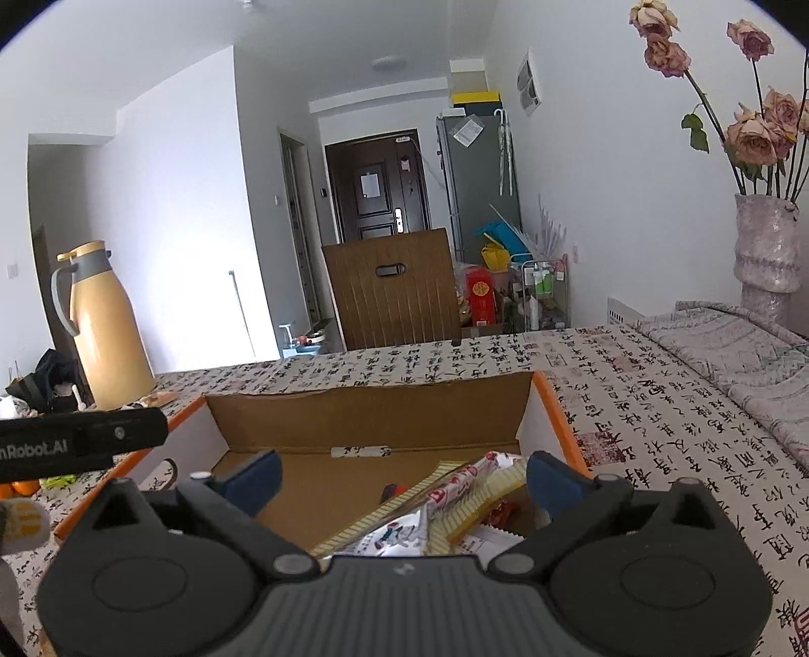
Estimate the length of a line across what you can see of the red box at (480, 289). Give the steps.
True size ≈ 29.0 cm
Endpoints: (477, 267), (486, 325)
Apparent size = √((486 - 477)² + (325 - 267)²) = 59 px
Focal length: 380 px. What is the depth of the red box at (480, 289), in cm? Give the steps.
Distance = focal length · true size / apparent size = 380 · 29.0 / 59 = 186.8 cm
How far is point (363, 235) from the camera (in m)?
4.538
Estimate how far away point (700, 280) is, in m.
0.723
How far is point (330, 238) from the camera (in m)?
4.285
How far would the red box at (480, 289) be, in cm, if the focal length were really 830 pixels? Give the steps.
Distance = focal length · true size / apparent size = 830 · 29.0 / 59 = 408.0 cm
